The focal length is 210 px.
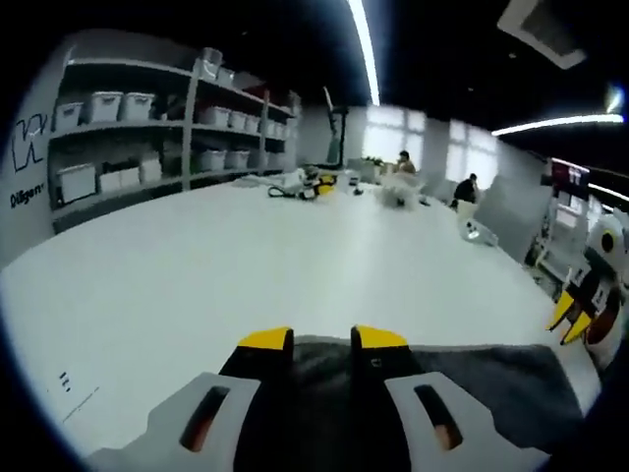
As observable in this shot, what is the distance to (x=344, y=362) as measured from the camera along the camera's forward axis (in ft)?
0.466

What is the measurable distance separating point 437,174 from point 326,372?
20.055ft

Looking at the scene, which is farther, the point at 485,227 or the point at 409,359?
the point at 485,227

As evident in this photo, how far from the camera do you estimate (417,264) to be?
327 mm

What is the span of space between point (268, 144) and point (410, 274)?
4169mm

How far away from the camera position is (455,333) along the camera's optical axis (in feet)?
0.558

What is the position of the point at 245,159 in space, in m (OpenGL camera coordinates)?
(-1.078, 1.129, -2.836)

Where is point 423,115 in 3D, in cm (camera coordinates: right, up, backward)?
(291.3, 331.9, -453.7)

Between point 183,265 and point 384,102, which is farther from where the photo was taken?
point 384,102

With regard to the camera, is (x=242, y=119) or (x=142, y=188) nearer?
(x=142, y=188)

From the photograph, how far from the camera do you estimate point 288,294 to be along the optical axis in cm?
22.8

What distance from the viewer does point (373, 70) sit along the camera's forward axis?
2.514 m

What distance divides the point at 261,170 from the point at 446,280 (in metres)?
3.241

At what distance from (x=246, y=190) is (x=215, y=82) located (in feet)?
6.342

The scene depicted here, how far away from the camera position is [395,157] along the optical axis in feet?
16.760

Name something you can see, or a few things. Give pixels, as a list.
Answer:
- towel (491, 379)

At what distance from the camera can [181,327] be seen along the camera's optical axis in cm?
15.1

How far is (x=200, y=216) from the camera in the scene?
45.7 centimetres
